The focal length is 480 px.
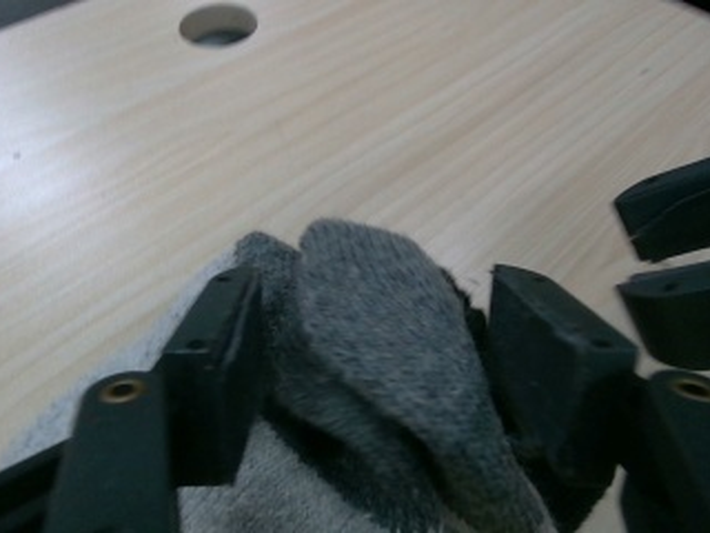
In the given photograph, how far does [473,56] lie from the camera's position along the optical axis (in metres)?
0.296

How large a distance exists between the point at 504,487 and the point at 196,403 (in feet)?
0.191

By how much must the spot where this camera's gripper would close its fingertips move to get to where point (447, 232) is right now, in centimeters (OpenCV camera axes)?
(3.7, -2.3, 10.9)

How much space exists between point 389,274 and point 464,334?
22 millimetres

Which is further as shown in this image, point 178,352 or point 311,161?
point 311,161

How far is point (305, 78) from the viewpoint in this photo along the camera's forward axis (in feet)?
0.907

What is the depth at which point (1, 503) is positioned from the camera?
0.059m

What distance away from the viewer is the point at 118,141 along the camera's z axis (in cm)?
24.2

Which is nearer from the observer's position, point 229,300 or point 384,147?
point 229,300

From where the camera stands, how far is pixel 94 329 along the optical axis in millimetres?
186

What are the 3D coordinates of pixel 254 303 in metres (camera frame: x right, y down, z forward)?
(-0.020, 0.007, 0.093)

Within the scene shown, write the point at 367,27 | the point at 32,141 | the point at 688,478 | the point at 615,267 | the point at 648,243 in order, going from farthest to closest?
the point at 367,27 > the point at 32,141 > the point at 615,267 > the point at 648,243 > the point at 688,478

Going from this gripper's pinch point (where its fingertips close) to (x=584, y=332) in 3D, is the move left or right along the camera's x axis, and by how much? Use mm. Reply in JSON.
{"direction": "right", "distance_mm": 30}

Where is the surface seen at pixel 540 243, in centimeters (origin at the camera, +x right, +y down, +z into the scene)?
(8.4, -1.1, 22.3)

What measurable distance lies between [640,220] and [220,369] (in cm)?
13.0

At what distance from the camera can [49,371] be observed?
0.578ft

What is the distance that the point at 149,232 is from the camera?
21.3 cm

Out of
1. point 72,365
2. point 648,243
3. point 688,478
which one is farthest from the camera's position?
point 72,365

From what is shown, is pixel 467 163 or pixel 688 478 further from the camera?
pixel 467 163

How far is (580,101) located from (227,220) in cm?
20.9

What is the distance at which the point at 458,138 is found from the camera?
256mm

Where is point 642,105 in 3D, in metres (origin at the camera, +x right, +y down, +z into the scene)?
(0.164, -0.092, 0.279)

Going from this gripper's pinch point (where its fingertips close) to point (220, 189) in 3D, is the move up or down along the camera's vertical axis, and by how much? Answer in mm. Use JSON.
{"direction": "up", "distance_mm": 44}

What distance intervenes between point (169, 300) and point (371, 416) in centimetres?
12.7

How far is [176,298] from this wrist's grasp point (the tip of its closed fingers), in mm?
113

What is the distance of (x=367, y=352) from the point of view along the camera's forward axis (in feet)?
0.315

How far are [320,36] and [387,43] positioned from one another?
42 mm
